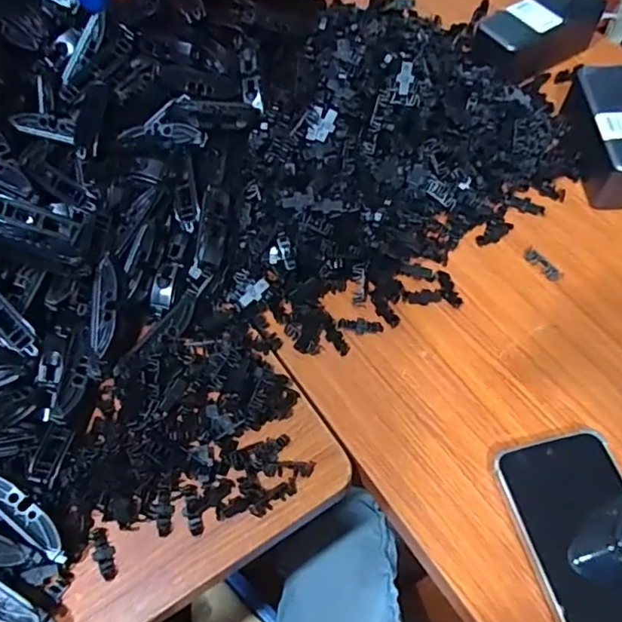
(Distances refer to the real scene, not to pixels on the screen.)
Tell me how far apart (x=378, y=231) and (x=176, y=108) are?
0.646 feet

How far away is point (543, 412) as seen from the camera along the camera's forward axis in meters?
0.410

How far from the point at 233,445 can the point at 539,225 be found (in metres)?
0.326

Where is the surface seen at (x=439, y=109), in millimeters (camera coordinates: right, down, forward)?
(111, -172, 498)

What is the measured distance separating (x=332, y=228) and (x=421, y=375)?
14.1cm

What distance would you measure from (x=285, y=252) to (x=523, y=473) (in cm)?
23.7

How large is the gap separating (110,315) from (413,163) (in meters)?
0.283

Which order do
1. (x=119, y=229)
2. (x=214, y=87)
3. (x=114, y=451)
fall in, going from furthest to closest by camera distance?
1. (x=214, y=87)
2. (x=119, y=229)
3. (x=114, y=451)

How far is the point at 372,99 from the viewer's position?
48.1 cm

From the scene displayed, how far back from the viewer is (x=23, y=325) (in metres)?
0.363

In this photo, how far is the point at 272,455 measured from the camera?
1.274 feet

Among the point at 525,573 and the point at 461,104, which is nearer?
the point at 525,573

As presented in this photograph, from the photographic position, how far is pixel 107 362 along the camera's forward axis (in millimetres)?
396

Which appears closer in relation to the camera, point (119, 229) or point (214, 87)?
point (119, 229)

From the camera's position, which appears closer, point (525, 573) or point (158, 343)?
point (525, 573)

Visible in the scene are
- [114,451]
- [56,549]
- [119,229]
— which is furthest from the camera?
[119,229]

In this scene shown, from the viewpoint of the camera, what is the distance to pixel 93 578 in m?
0.347

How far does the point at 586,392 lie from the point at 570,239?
14.2 cm

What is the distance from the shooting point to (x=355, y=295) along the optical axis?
18.37 inches

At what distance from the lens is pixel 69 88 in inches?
18.93

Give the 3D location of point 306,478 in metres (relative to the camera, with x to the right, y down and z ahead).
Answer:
(-0.003, 0.118, 0.381)

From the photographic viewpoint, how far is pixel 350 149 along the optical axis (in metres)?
0.479

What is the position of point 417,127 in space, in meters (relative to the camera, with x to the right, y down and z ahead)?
(0.091, -0.157, 0.497)
